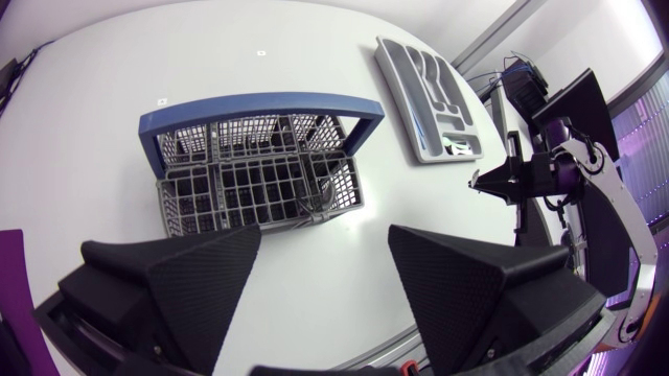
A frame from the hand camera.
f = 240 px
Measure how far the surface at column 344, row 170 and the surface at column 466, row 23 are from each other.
~110.4 cm

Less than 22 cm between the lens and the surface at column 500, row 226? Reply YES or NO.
NO.

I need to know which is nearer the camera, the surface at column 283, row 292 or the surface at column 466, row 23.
The surface at column 283, row 292, by the look of it.

